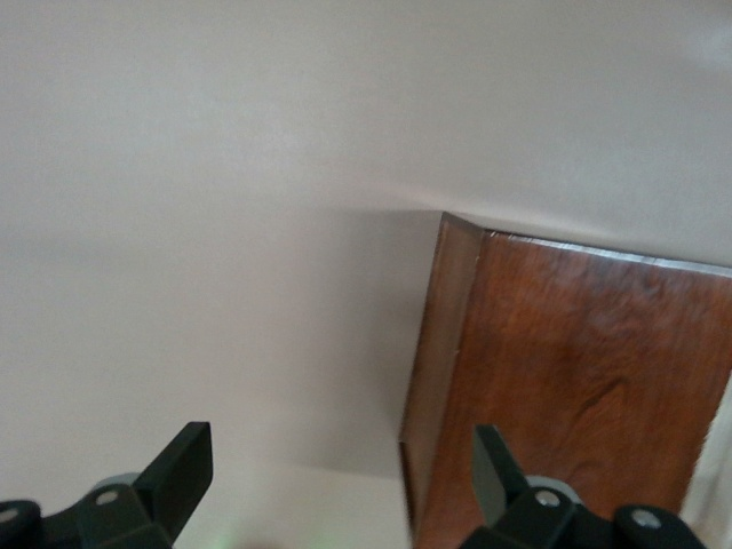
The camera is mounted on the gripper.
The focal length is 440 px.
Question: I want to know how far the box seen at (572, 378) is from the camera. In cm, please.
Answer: Roughly 41.2 centimetres.

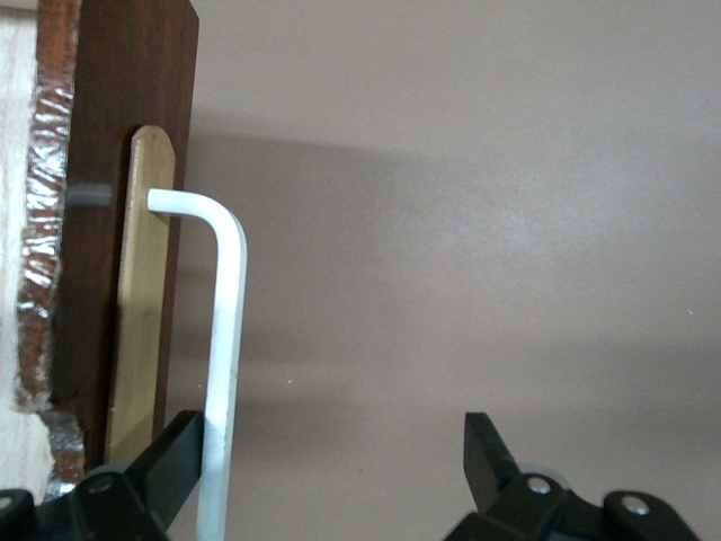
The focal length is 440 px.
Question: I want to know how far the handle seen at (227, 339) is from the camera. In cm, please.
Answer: Roughly 13.8 centimetres.

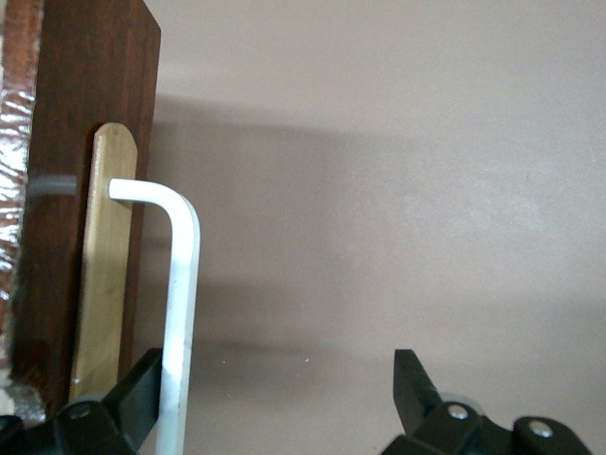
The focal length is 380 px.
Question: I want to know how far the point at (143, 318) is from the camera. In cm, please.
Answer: Roughly 28.9 centimetres.

